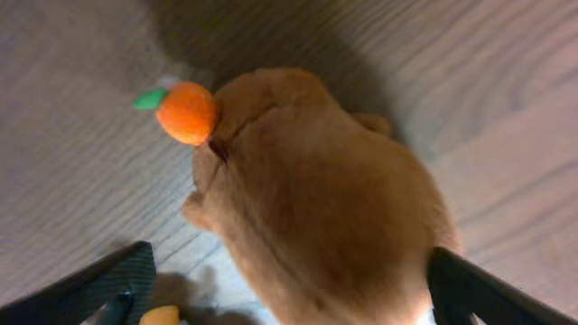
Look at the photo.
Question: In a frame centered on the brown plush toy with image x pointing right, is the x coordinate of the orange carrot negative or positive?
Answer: negative

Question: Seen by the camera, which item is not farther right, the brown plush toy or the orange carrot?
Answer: the orange carrot

